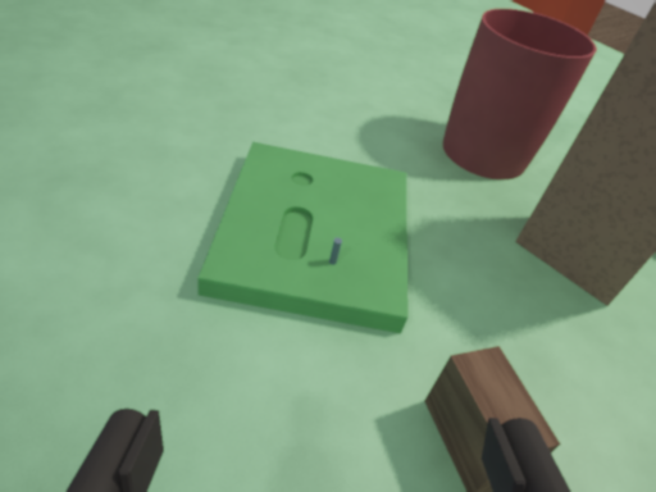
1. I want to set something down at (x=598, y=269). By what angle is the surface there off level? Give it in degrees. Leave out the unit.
90
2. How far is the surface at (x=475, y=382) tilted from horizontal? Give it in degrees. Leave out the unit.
0
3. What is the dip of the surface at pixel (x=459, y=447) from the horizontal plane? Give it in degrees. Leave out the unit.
90
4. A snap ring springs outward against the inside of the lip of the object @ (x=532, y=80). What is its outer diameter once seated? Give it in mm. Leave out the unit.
80
